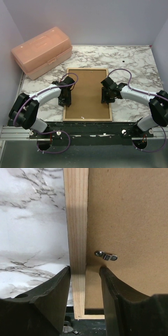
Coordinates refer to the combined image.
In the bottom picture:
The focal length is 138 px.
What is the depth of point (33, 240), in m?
0.14
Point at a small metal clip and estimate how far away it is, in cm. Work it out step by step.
Position in the image: (106, 256)
Opposite edges: (94, 253), (117, 259)
Size in pixels = √((117 − 94)² + (259 − 253)²) = 24 px
Actual size ≈ 2.6 cm
Depth = focal length × actual size / size in pixels = 138 × 2.6 / 24 = 15.0 cm
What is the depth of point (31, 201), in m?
0.11
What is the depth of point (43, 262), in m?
0.16
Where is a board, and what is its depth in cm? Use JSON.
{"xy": [145, 212], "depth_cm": 11.5}
